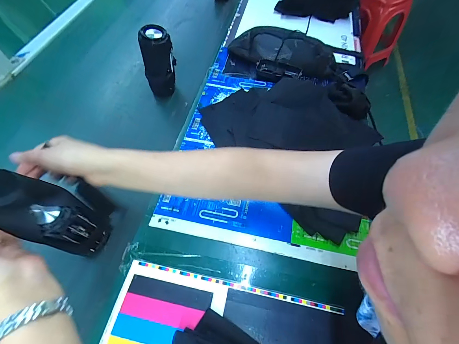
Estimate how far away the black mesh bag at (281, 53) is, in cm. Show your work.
Edges: (227, 48), (338, 68)
Actual size ≈ 30.1 cm
Apparent size = √((338 − 227)² + (68 − 48)²) = 113 px
Focal length ≈ 240 px
Depth = focal length × actual size / apparent size = 240 × 30.1 / 113 = 63.9 cm
